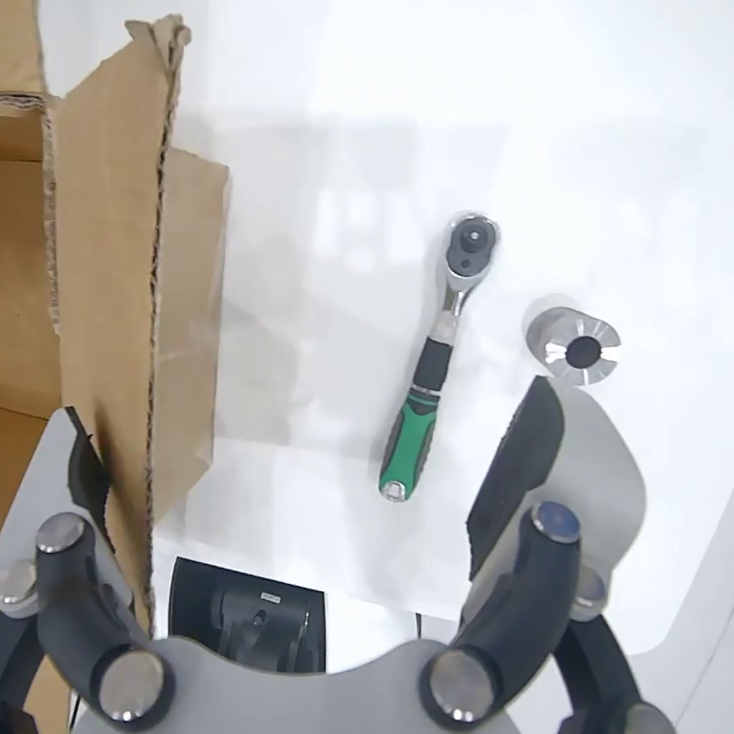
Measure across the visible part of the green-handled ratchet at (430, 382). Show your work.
Physical size ≈ 20.2 cm
Opposite edges: (397, 501), (479, 214)
Size in pixels = √((479 - 397)² + (501 - 214)²) = 298 px
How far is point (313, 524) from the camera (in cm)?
36.5
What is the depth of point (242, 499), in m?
0.376
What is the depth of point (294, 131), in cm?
28.8
